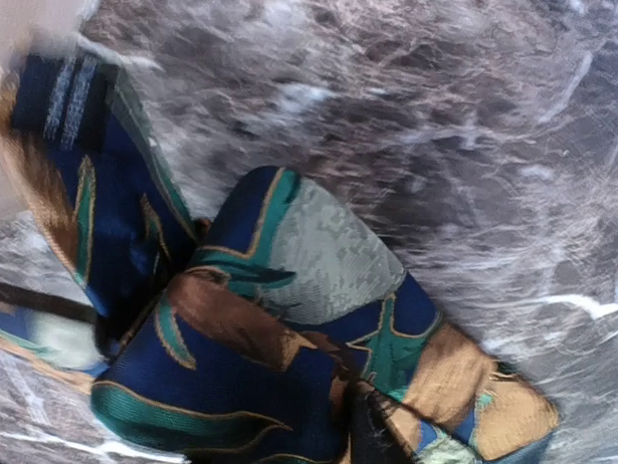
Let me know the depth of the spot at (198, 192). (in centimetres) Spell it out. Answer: eleven centimetres
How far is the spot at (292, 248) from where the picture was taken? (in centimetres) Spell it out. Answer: ten centimetres
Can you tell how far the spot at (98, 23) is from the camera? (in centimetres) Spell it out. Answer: ten centimetres
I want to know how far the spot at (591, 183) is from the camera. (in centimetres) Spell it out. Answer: ten centimetres
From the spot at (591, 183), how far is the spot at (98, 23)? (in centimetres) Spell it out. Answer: twenty centimetres
